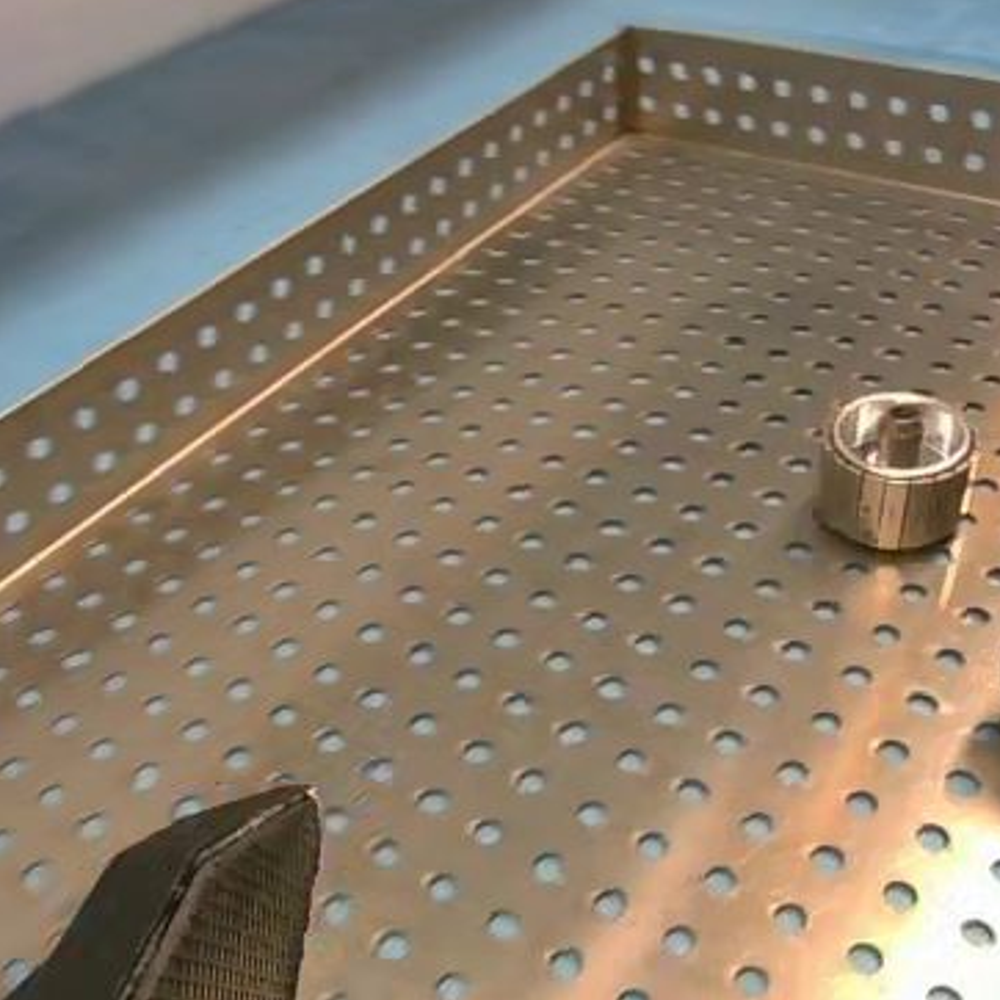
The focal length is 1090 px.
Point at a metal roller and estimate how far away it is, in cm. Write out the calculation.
Position in the image: (896, 448)
Edges: (820, 461), (968, 480)
Apparent size = sqrt((968 - 820)^2 + (480 - 461)^2) = 149 px
Physical size ≈ 3.5 cm
Distance from the camera = focal length * physical size / apparent size = 1090 * 3.5 / 149 = 25.6 cm
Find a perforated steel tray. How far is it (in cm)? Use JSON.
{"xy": [700, 995], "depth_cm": 19.9}
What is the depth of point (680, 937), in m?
0.209
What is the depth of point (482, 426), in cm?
32.2
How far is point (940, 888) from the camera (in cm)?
20.9
